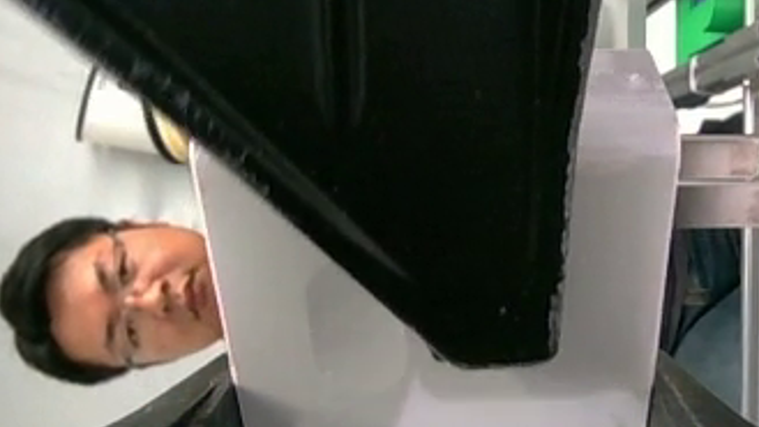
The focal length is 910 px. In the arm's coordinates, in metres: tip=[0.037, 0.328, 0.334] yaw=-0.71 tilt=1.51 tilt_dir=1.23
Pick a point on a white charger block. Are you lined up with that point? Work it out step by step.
White charger block: pixel (340, 386)
Going straight down, the gripper lands: right of the picture
Offset right in the picture ≈ 0.032 m, after correcting for the viewing angle (in raw pixels, the point is left of the landing spot)
Offset up in the picture ≈ -0.013 m
Picture right, in the arm's axes = (cos(yaw), sin(yaw)) = (cos(-0.71), sin(-0.71)) = (0.758, -0.652)
Picture up, in the arm's axes = (-sin(yaw), cos(yaw)) = (0.652, 0.758)
Move = offset right × picture right + offset up × picture up = 0.032 × (0.758, -0.652) + (-0.013) × (0.652, 0.758) = (0.016, -0.031) m
Target = tip + move = (0.037, 0.328) + (0.016, -0.031) = (0.053, 0.297) m
Distance to move = √(0.016² + (-0.031)²) = 0.035 m
Lined up (within 0.02 m)? 0.035 ≥ 0.02, so no
